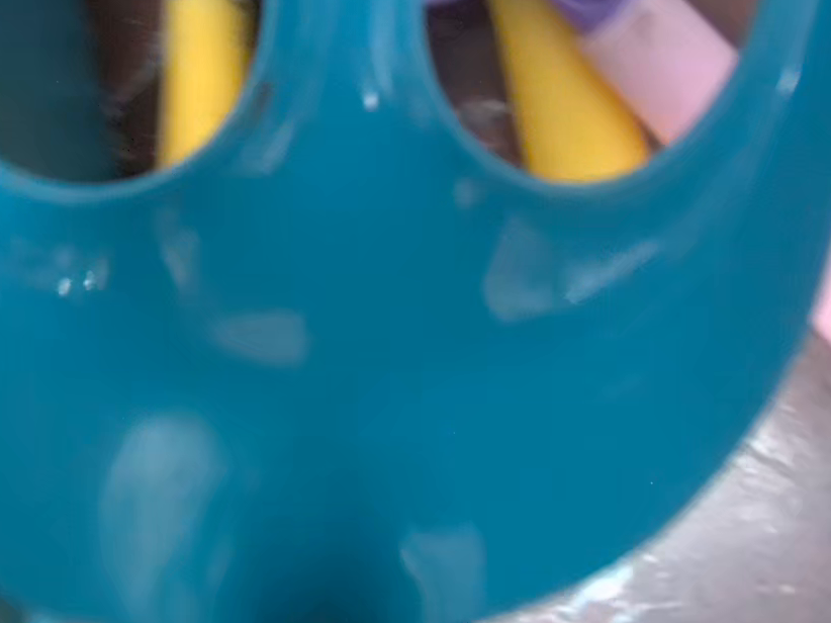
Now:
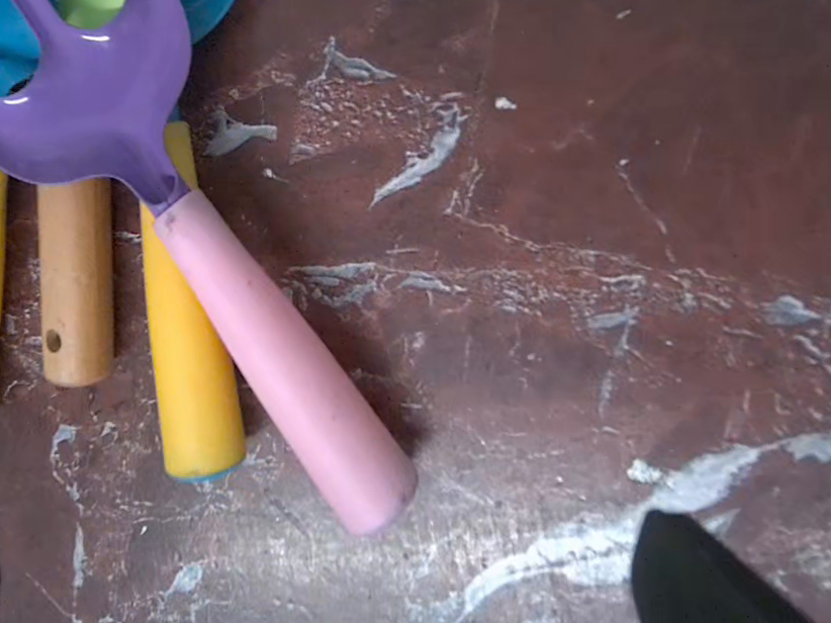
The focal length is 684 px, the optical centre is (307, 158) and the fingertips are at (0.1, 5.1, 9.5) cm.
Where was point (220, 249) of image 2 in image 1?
[724, 52]
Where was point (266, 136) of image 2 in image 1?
out of view
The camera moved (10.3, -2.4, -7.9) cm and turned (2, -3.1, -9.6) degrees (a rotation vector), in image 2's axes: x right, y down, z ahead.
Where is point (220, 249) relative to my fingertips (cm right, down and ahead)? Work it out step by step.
In image 1: (724, 52)
Lens distortion: small
Corrected for the turn = (724, 52) rotated by (-2, 3.1, 9.6) degrees = (785, 149)
Shift in x = 785 - 220 = 565 px
Pixels from centre = 785 - 307 = 478 px
Depth = (focal length * move right - pixels from centre * move ahead) / shift = (684 * 10.3 - 478 * (-7.9)) / 565 = (7045.2 - (-3776.2)) / 565 = 10821.4 / 565 = 19.2 cm
Right of the camera = (x - centre x) * depth / focal length = (220 - 307) * 19.2 / 684 = -2.4 cm
Down from the camera = (y - centre y) * depth / focal length = (249 - 158) * 19.2 / 684 = 2.6 cm
Offset = (right, down, depth) - fingertips = (-2.4, 2.6, 19.2) - (0.1, 5.1, 9.5) = (-2.5, -2.5, 9.7) cm
Between the fingers? no
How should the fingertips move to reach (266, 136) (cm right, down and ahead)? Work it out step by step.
In image 1: out of view, so can't triangulate
Depth by eye ~ 22.0 cm
Right of the camera = (x - centre x) * depth / focal length = (266 - 307) * 22.0 / 684 = -1.3 cm
Down from the camera = (y - centre y) * depth / focal length = (136 - 158) * 22.0 / 684 = -0.7 cm
Offset = (right, down, depth) - fingertips = (-1.3, -0.7, 22.0) - (0.1, 5.1, 9.5) = (-1.4, -5.8, 12.5) cm
Between the fingers? no
